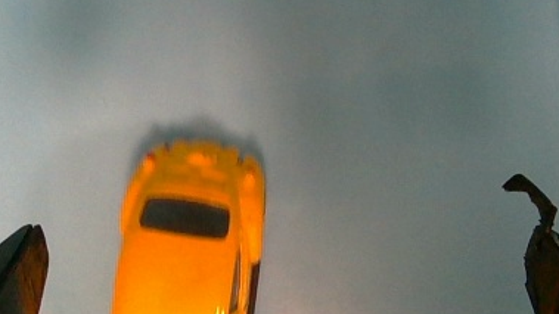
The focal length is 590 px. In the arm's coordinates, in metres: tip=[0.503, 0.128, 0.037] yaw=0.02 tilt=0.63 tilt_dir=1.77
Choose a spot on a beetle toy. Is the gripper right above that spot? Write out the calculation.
Beetle toy: pixel (180, 297)
Spot straight below the gripper: (281, 197)
Gap right in the image ~ -0.028 m
Gap up in the image ~ -0.026 m
Image right, in the arm's axes = (cos(yaw), sin(yaw)) = (cos(0.02), sin(0.02)) = (1.000, 0.020)
Image up, in the arm's axes = (-sin(yaw), cos(yaw)) = (-0.020, 1.000)
Move = gap right * image right + gap up * image up = -0.028 * (1.000, 0.020) + (-0.026) * (-0.020, 1.000) = (-0.027, -0.027) m
New position = tip + move = (0.503, 0.128) + (-0.027, -0.027) = (0.476, 0.101) m
Distance to move = sqrt((-0.027)**2 + (-0.027)**2) = 0.038 m
Lined up (within 0.02 m)? 0.038 >= 0.02, so no
